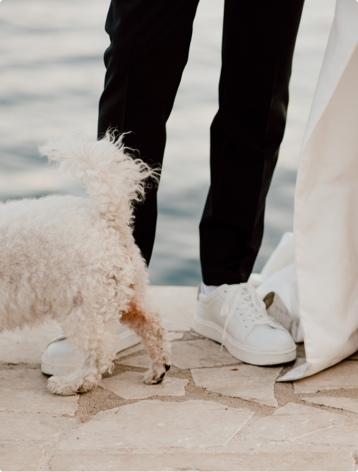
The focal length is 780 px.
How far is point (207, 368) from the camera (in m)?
1.934
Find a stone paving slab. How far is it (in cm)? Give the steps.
Position in the image: (159, 427)
Edges: (62, 442), (253, 414)
Apparent size = √((253 - 62)² + (442 - 414)²) = 193 px
True size ≈ 40.2 cm
Depth = focal length · true size / apparent size = 780 · 40.2 / 193 = 162.5 cm
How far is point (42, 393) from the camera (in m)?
1.790
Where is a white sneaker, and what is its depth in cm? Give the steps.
Position in the image: (243, 326)
Edges: (198, 295), (293, 360)
Apparent size = √((293 - 198)² + (360 - 295)²) = 115 px
True size ≈ 29.6 cm
Depth = focal length · true size / apparent size = 780 · 29.6 / 115 = 200.8 cm
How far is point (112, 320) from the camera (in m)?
1.725
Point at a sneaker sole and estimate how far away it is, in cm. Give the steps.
Position in the image: (242, 349)
Edges: (194, 327), (294, 360)
Apparent size = √((294 - 194)² + (360 - 327)²) = 105 px
True size ≈ 26.3 cm
Depth = focal length · true size / apparent size = 780 · 26.3 / 105 = 195.4 cm
